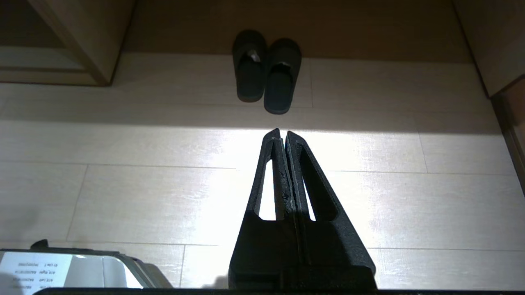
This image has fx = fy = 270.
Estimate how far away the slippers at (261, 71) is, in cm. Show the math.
Real span ≈ 20.2 cm
Edges: (233, 64), (296, 80)
Apparent span = √((296 - 233)² + (80 - 64)²) = 65 px
Distance from the camera = focal length × real span / apparent span = 270 × 20.2 / 65 = 83.9 cm
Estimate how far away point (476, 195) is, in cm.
69.7
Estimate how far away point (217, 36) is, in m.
0.875
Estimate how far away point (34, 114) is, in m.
0.751
